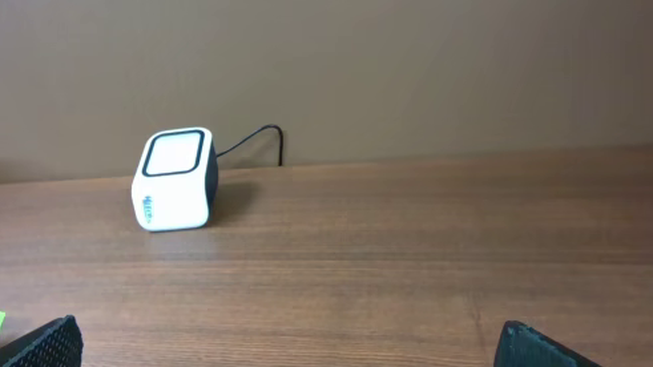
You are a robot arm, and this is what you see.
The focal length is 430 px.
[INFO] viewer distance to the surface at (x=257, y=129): 62.0 centimeters.
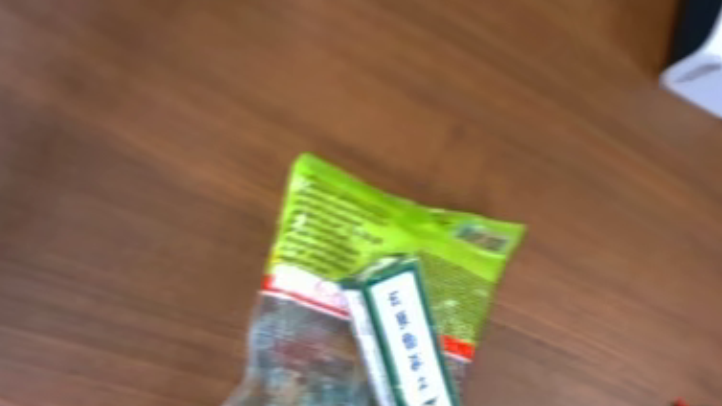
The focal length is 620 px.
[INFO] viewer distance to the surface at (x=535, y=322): 38.3 centimeters.
